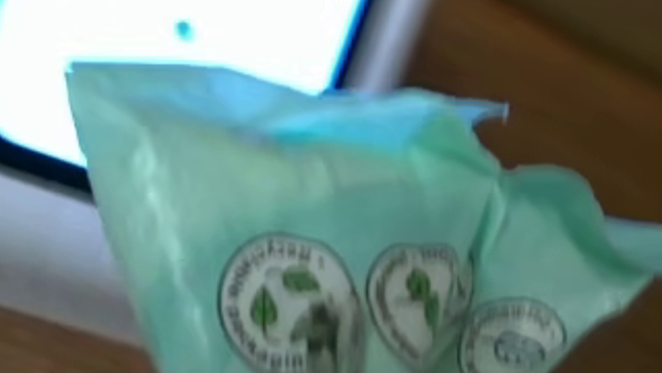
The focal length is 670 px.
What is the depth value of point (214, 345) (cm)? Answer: 6.4
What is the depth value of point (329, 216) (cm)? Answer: 7.0
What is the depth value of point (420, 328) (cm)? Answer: 7.2
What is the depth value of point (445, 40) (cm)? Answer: 23.8
